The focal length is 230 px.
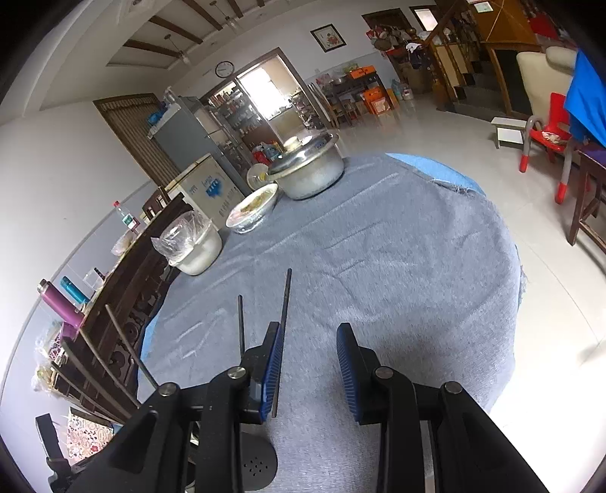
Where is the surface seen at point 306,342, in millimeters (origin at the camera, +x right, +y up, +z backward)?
(0, -94, -283)

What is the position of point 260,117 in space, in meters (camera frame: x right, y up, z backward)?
(-0.900, 2.934, -3.810)

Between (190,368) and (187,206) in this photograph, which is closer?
(190,368)

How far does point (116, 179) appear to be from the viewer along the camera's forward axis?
5.213 ft

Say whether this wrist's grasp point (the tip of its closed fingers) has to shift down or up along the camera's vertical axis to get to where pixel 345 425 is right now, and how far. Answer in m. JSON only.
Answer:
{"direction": "down", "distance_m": 0.116}

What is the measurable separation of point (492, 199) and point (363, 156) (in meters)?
0.93

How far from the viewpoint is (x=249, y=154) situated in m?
3.65

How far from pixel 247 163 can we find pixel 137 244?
3.13 m

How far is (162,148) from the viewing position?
2.39 meters

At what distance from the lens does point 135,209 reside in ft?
5.75

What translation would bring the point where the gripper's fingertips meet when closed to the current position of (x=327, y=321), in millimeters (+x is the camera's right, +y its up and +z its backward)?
(24, -31, -159)

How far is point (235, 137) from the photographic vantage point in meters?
3.43

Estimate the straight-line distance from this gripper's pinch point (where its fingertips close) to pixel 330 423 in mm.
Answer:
138

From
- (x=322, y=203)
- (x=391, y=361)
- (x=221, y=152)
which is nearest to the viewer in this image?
(x=391, y=361)

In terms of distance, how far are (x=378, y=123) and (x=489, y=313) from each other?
3.46 meters

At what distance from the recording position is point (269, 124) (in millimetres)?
3941

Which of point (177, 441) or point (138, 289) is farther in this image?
point (138, 289)

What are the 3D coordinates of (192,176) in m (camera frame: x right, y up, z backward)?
(-1.031, 0.822, -1.800)

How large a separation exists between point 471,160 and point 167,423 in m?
1.89

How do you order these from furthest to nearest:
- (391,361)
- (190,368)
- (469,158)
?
(469,158)
(190,368)
(391,361)

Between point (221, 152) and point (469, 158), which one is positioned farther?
point (221, 152)

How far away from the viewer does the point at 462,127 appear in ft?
5.24

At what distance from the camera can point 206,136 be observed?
7.851 feet

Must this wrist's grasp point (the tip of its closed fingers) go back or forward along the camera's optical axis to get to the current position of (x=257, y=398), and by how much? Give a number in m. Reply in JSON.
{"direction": "back", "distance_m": 0.060}

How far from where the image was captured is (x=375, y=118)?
3038 millimetres

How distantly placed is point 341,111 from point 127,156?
3549mm

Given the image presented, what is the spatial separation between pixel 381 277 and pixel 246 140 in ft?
14.96
